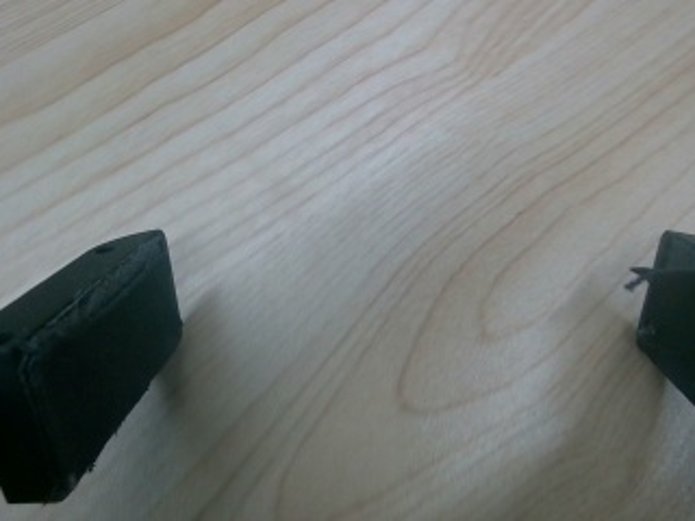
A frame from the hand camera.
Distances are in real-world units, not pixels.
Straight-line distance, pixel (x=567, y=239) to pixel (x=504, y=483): 5.2 centimetres.
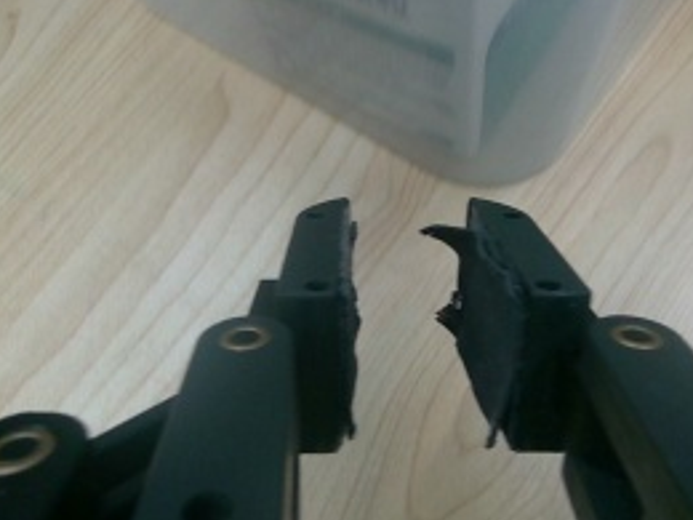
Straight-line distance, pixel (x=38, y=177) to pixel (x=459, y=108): 14.2 centimetres.
